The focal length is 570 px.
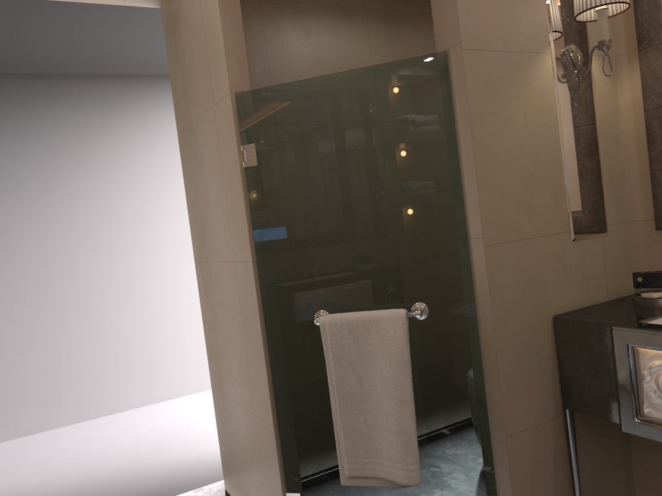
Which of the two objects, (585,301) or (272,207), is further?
(272,207)

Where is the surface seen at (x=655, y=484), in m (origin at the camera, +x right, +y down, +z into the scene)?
(1.21, 0.88, 2.13)

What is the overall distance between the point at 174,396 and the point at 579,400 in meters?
3.57

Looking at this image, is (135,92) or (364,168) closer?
(135,92)

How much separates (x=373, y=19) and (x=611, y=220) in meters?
1.76

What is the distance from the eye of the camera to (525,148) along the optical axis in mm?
1969

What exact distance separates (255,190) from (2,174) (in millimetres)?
2019

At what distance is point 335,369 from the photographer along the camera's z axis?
2.00 metres

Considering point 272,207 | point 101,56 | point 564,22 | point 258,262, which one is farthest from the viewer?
point 272,207

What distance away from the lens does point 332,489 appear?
4.85 m

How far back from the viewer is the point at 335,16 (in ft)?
10.1

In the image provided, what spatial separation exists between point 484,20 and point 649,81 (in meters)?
0.68

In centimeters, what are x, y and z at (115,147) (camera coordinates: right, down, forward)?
(-171, -80, 454)

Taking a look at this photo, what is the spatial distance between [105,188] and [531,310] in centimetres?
359

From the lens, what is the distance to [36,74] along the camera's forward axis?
14.1ft

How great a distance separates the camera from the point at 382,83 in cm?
546

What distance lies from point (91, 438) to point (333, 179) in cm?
300

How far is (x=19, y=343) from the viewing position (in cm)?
419

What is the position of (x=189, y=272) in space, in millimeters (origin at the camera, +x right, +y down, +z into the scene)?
(-1187, 203, 4796)

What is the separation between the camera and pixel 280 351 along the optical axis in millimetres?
4975

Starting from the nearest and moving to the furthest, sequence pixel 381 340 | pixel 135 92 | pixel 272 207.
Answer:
pixel 381 340, pixel 135 92, pixel 272 207

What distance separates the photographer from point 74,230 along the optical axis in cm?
438
